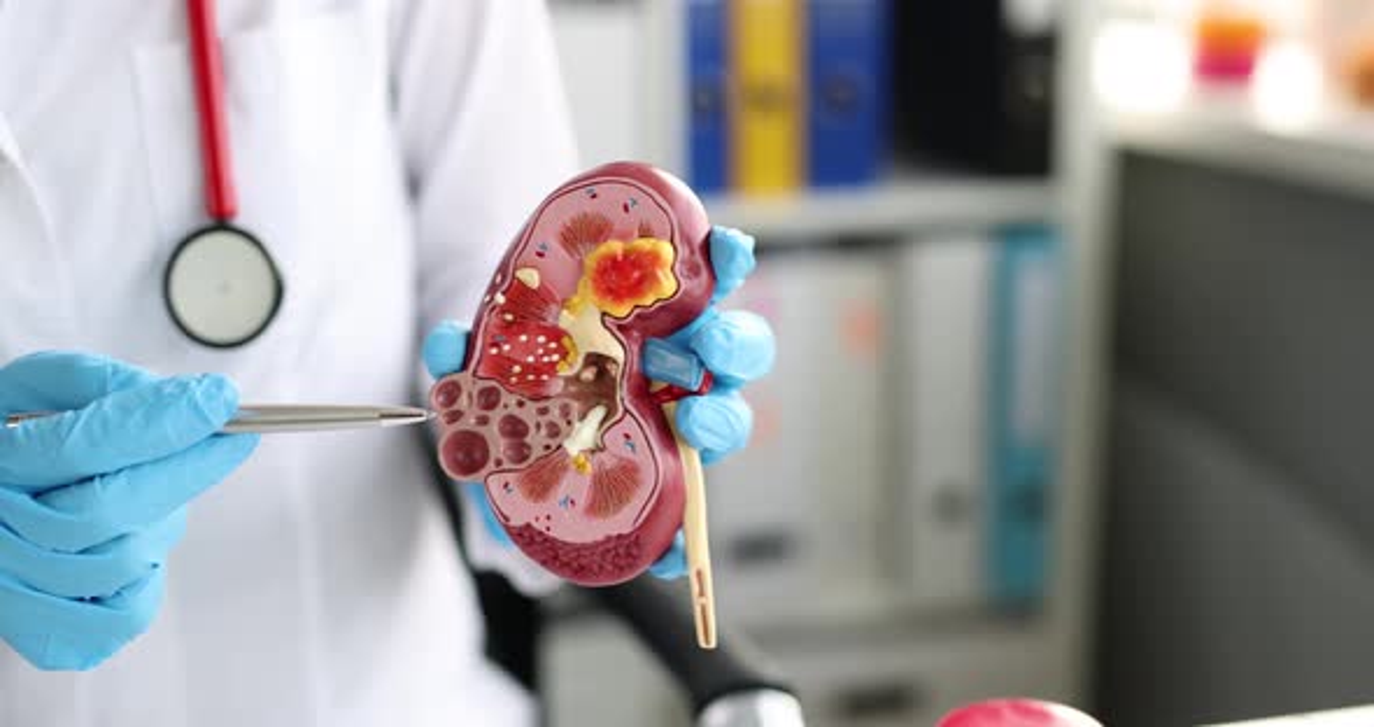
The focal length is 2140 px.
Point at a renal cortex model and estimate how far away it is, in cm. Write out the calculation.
Pixel: (585, 383)
Edge pixels: (581, 583), (599, 168)
Span in pixels = √((599 − 581)² + (583 − 168)²) = 415 px
Physical span ≈ 15.7 cm
Distance from the camera = focal length × physical span / span in pixels = 2140 × 15.7 / 415 = 81.0 cm
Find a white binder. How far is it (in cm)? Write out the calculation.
Pixel: (944, 418)
Edge pixels: (944, 241), (944, 609)
Span in pixels = 609 − 241 = 368 px
Physical span ≈ 29.0 cm
Distance from the camera = focal length × physical span / span in pixels = 2140 × 29.0 / 368 = 168.6 cm
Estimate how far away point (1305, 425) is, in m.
1.535
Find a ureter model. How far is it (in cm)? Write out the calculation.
Pixel: (697, 537)
Edge pixels: (674, 404), (709, 646)
Span in pixels = √((709 − 674)² + (646 − 404)²) = 245 px
Physical span ≈ 9.2 cm
Distance from the camera = focal length × physical span / span in pixels = 2140 × 9.2 / 245 = 80.4 cm
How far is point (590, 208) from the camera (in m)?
0.799
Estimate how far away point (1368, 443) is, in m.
1.436
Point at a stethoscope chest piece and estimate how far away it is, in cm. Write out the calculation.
Pixel: (222, 287)
Edge pixels: (201, 229), (243, 343)
Span in pixels = √((243 − 201)² + (343 − 229)²) = 121 px
Physical span ≈ 5.0 cm
Distance from the camera = focal length × physical span / span in pixels = 2140 × 5.0 / 121 = 88.4 cm
